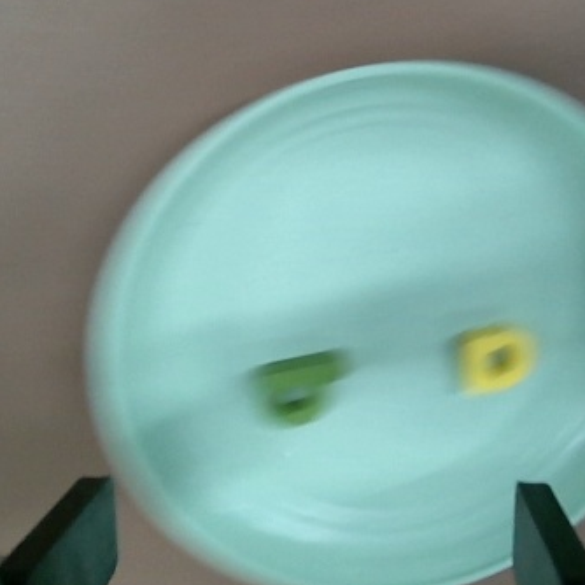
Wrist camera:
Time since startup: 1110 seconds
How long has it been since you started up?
It has been 1110 seconds since I started up.

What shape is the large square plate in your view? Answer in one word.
Round

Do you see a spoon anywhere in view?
No, there's no spoon.

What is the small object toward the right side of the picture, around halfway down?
It is a yellow letter that looks like a D.

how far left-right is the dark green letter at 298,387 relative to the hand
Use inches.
Left: 0.5 in.

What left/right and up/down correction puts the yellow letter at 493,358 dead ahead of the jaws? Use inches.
Right: 2.4 in, then up: 0.3 in.

